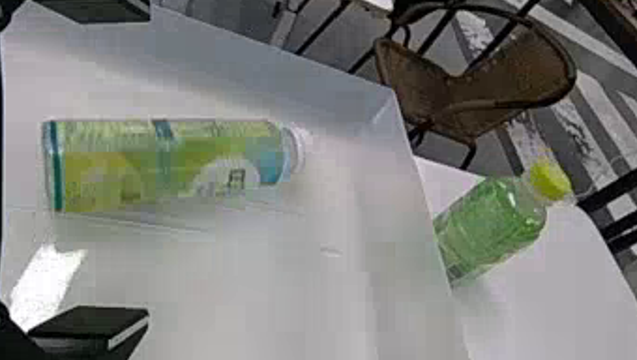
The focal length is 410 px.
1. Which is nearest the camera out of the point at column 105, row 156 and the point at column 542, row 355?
The point at column 105, row 156
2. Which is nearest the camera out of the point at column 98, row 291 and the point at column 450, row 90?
The point at column 98, row 291
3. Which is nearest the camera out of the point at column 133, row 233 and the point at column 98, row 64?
The point at column 133, row 233
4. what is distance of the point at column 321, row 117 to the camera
40.1 cm
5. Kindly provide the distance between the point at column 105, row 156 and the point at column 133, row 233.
6.1 cm
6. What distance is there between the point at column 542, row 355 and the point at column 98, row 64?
47.8 cm
